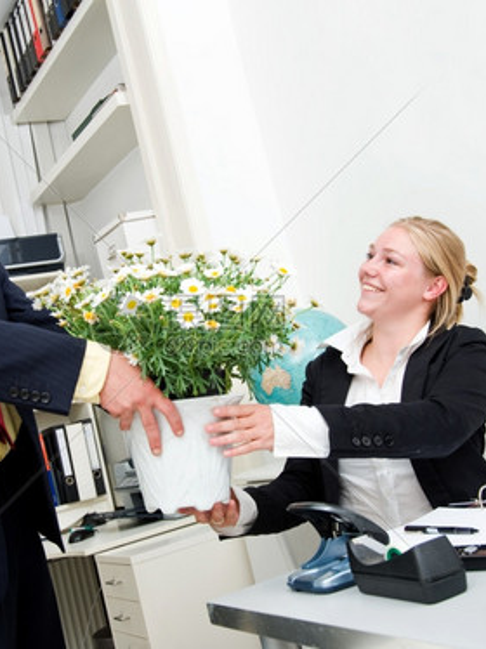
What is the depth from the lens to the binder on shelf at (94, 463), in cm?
340.4
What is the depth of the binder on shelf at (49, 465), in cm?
336.9
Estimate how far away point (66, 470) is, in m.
3.348
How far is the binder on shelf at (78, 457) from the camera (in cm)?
337.9
